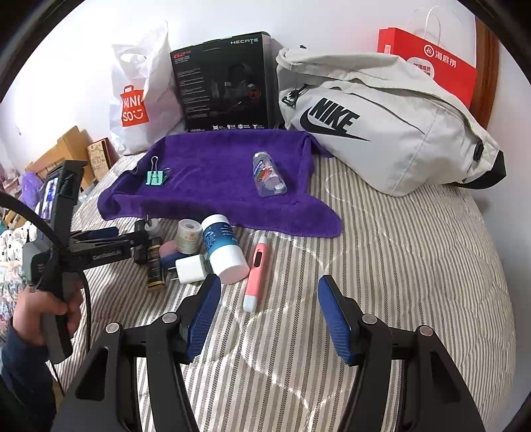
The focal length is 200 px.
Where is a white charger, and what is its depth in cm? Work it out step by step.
Position in the image: (189, 269)
Opposite edges: (190, 256), (196, 282)
Apparent size = sqrt((196 - 190)**2 + (282 - 256)**2) = 27 px
True size ~ 2.7 cm
Distance = focal length * true size / apparent size = 200 * 2.7 / 27 = 20.0 cm
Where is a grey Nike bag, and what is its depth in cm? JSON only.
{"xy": [382, 123], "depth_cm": 22.1}
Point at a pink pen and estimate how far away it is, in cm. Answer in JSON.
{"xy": [254, 272], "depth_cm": 20.3}
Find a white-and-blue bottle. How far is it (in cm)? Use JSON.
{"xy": [224, 247], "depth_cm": 20.2}
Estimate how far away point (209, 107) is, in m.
0.395
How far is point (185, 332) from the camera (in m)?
0.067
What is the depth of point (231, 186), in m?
0.308
